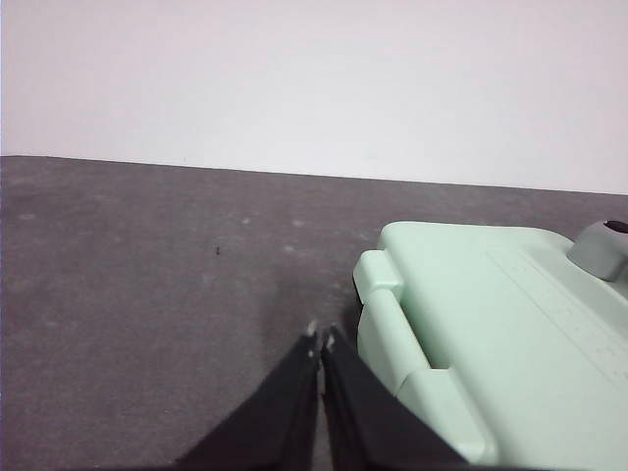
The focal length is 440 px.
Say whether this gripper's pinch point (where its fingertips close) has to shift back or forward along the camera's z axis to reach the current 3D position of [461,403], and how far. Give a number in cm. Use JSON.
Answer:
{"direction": "forward", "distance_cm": 7.8}

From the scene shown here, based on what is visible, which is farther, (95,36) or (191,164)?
(191,164)

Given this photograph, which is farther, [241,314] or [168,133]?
[168,133]

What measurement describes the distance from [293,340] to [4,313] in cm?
22.2

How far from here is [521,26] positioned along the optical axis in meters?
0.684

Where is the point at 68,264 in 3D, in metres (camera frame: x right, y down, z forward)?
(-0.234, 0.026, 0.414)

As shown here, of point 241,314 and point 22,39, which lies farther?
point 22,39

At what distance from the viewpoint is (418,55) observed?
0.683 metres

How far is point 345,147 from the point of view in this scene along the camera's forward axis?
73.5 cm

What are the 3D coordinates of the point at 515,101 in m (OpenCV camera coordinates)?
(0.320, -0.222, 0.738)

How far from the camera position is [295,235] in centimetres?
52.7

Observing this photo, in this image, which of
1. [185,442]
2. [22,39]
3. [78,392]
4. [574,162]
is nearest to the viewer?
[185,442]

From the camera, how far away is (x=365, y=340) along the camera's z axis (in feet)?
0.950

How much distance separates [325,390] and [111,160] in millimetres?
683

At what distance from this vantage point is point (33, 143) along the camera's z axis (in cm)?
66.4

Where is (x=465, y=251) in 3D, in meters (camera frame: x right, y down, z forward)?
(0.106, 0.011, 0.328)

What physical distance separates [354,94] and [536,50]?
29.4 cm

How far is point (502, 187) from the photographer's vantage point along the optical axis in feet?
2.625

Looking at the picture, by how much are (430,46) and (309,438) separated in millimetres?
690

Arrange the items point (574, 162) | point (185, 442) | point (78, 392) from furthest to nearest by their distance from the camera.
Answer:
point (574, 162), point (78, 392), point (185, 442)

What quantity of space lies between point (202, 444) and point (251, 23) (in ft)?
2.158

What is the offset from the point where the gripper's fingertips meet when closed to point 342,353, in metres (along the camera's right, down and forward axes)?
(0.004, -0.003, -0.023)

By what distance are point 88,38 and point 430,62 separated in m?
0.492

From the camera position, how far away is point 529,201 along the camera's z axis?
745mm

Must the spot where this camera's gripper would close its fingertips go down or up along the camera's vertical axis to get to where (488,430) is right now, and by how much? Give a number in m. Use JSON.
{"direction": "down", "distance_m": 0.052}

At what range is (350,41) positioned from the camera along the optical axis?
2.170 ft

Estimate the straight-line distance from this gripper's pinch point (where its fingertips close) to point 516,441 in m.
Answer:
0.109
